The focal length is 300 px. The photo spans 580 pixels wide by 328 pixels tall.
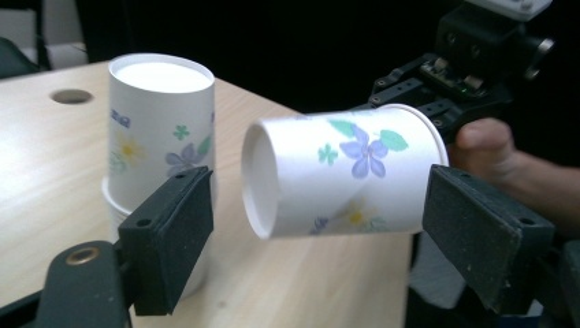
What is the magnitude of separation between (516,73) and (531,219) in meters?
0.17

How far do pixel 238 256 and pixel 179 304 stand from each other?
0.07 meters

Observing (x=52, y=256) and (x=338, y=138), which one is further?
(x=52, y=256)

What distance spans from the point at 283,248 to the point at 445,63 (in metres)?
0.22

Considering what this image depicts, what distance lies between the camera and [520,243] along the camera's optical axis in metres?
0.06

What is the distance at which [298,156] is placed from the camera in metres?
0.15

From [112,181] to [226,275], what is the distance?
0.464 feet

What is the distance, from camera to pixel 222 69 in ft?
3.93

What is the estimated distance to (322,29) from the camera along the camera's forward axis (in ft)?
3.08

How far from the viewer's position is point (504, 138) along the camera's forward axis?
0.639 ft

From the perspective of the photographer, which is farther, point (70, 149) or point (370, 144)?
point (70, 149)

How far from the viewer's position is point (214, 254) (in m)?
0.28

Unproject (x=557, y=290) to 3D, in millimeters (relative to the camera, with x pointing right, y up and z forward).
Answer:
(52, -25, 57)

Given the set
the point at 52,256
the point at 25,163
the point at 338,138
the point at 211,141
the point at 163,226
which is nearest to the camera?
the point at 163,226

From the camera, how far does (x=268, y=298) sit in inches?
10.40

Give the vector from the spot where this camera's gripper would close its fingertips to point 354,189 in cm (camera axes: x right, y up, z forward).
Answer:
(2.4, -0.6, 4.1)

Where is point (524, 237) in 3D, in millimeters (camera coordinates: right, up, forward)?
(48, -15, 60)

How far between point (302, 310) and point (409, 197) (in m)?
0.16

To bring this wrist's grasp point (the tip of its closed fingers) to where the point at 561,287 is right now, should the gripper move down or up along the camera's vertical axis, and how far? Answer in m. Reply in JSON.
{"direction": "down", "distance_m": 0.016}

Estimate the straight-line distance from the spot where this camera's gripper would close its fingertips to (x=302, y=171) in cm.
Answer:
3.5

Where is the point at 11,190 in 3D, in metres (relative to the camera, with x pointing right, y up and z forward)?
(-0.269, -0.025, 0.284)

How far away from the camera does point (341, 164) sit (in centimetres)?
15.2

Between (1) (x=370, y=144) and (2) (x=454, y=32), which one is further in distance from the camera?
(2) (x=454, y=32)

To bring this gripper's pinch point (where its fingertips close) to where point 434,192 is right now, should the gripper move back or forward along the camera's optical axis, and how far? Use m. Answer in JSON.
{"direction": "back", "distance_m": 0.020}

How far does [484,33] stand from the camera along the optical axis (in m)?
0.18

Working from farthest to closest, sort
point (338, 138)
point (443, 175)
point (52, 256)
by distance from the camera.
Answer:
point (52, 256)
point (338, 138)
point (443, 175)

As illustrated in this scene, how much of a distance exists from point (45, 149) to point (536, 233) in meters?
0.43
